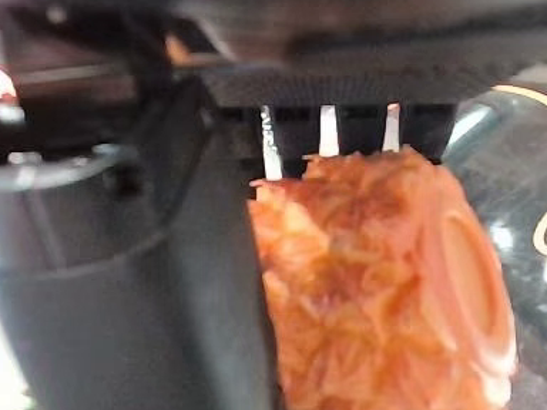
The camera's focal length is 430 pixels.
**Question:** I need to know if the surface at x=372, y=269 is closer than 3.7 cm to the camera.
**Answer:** no

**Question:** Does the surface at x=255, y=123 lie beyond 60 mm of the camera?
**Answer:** yes

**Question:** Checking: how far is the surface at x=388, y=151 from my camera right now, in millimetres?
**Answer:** 100 mm

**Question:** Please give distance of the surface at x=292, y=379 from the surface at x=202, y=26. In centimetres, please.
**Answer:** 6.4 cm

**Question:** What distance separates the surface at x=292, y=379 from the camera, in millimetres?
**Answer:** 83 mm

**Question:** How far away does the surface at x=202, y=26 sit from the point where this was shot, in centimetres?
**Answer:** 5.2 cm

